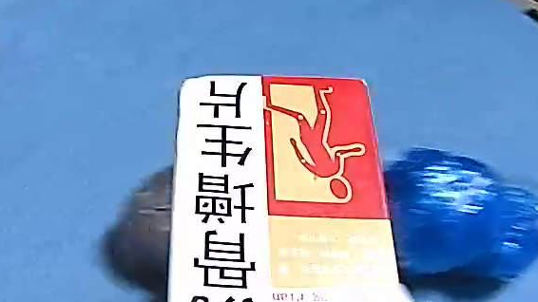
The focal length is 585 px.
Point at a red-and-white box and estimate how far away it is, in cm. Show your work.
Pixel: (281, 239)
Edges: (170, 243), (394, 248)
Size in pixels = √((394 − 170)² + (248 − 243)²) = 224 px
True size ≈ 4.5 cm
Distance = focal length × true size / size in pixels = 585 × 4.5 / 224 = 11.8 cm
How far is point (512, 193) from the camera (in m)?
0.306
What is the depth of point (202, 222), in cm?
11.3
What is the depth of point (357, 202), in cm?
12.1
